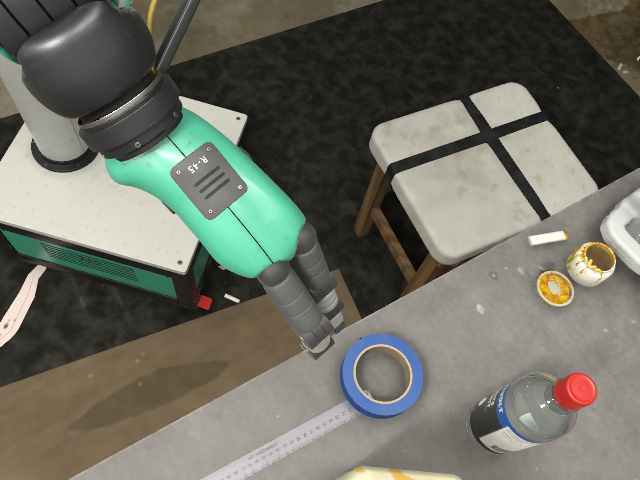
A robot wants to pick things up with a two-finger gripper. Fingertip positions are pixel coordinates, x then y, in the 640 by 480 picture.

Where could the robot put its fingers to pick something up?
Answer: [[535, 269], [573, 311]]

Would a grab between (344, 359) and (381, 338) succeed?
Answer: No

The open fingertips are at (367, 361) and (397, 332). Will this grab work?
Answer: No

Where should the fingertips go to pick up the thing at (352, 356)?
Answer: [[344, 344], [366, 364]]

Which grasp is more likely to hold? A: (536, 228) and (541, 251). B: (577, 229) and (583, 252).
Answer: A

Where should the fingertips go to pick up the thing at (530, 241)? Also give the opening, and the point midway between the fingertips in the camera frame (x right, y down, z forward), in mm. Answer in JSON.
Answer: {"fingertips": [[538, 224], [555, 253]], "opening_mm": 56, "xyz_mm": [368, -2, 965]}

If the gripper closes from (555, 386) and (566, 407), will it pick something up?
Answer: No

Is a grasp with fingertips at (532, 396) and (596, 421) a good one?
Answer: Yes

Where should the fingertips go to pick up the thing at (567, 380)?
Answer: [[552, 370], [580, 421]]

